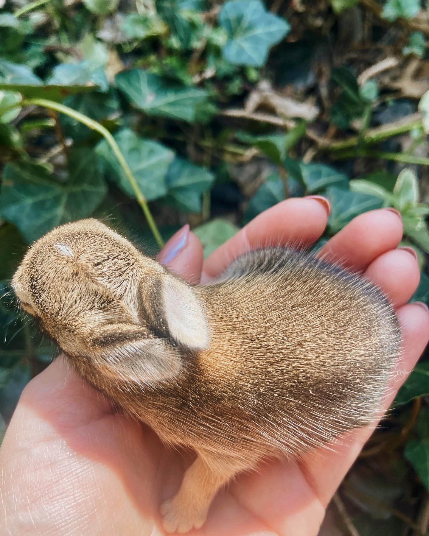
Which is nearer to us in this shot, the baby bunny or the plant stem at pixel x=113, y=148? baby bunny
